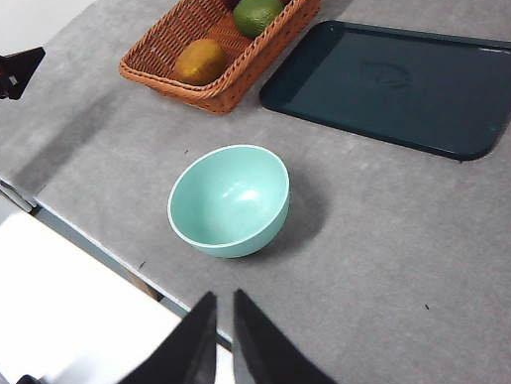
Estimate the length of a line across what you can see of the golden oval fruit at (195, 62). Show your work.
Actual size ≈ 6.8 cm
Edge pixels: (175, 62), (227, 62)
Apparent size = 227 - 175 = 52 px
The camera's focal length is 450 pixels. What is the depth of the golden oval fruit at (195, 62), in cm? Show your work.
Depth = focal length * actual size / apparent size = 450 * 6.8 / 52 = 58.8 cm
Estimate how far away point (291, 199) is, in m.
0.457
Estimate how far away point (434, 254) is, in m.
0.374
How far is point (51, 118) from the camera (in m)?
0.697
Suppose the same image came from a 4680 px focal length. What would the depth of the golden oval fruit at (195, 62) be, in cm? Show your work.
Depth = focal length * actual size / apparent size = 4680 * 6.8 / 52 = 612.0 cm
